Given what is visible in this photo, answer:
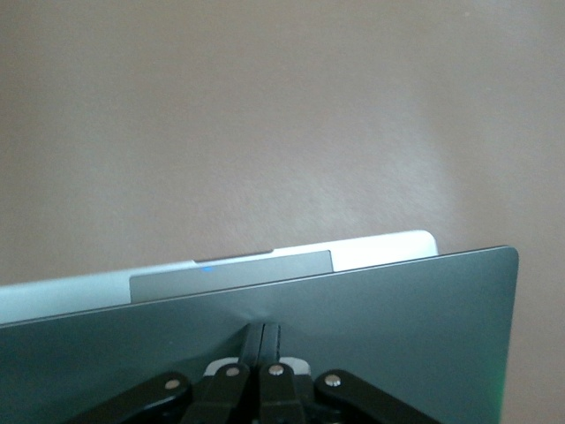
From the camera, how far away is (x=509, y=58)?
1.017ft

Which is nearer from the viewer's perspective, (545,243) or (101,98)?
(101,98)

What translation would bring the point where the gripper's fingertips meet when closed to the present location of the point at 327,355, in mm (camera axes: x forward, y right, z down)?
(21, 34, 14)

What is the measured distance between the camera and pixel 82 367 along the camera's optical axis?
0.561 feet

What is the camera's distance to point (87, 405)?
173 millimetres

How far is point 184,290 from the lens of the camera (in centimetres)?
22.2

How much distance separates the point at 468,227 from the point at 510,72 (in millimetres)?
154

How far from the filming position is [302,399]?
106 millimetres

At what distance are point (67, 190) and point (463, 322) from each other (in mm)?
259

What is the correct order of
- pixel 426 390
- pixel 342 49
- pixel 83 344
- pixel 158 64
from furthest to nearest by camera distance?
pixel 342 49
pixel 158 64
pixel 426 390
pixel 83 344

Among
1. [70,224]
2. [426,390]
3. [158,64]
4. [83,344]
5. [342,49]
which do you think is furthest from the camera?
[342,49]

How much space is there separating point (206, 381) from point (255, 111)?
19.1 centimetres

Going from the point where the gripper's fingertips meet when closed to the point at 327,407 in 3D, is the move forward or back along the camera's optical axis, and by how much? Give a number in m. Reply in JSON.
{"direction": "back", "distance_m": 0.059}

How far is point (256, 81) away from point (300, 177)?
8.0 centimetres

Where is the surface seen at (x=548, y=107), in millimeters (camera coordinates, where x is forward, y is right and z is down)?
(311, 242, -99)

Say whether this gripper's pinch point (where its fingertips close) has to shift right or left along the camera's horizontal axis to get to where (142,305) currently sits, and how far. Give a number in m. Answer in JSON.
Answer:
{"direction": "left", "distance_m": 0.062}

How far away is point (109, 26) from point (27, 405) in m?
0.24

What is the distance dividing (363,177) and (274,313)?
133 millimetres

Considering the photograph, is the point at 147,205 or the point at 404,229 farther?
the point at 404,229

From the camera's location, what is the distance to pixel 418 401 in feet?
0.64

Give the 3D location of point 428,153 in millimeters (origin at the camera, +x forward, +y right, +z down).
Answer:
(279, 117, -51)

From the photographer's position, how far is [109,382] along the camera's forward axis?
173 millimetres

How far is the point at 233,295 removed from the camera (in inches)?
6.96

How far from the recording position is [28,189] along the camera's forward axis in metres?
0.22

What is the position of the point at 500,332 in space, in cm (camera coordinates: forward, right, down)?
(20.3, 12.9, 7.0)

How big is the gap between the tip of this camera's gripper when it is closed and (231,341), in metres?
0.02

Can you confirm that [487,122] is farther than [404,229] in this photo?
Yes
